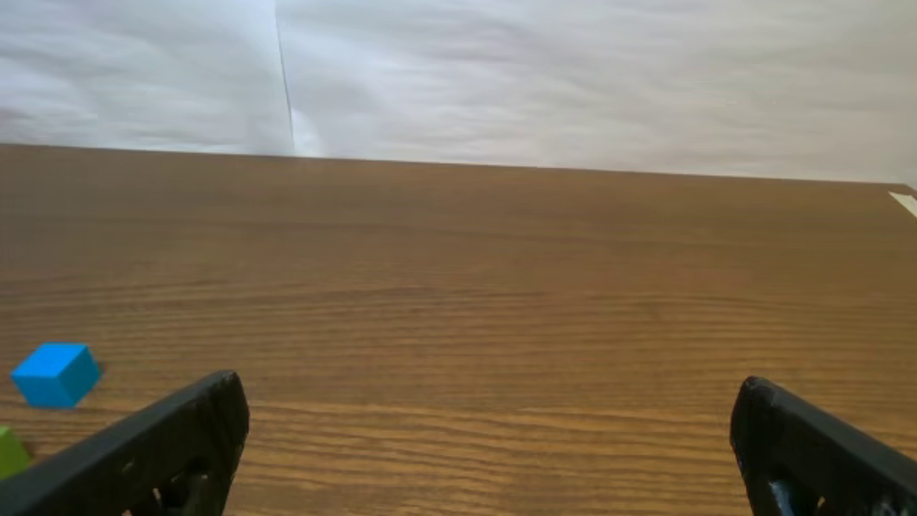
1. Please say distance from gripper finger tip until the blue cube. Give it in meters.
0.316m.
